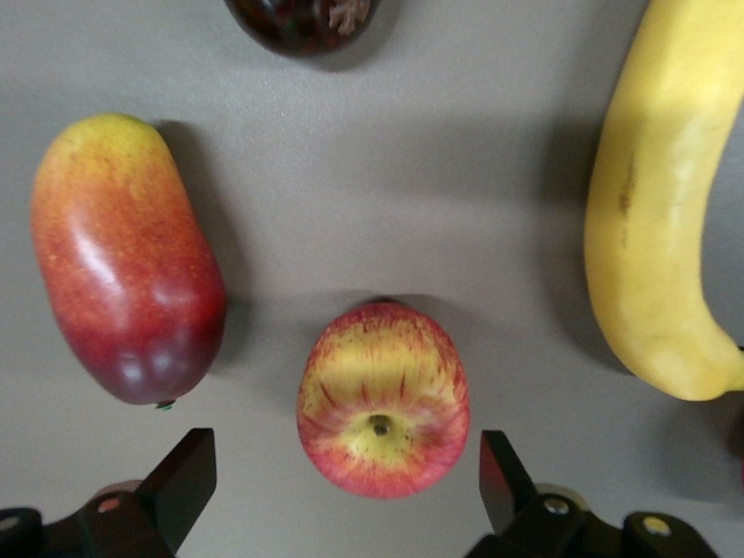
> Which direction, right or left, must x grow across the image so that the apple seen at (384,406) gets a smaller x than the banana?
right
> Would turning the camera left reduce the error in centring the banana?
no
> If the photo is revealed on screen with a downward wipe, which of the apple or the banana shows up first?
the banana
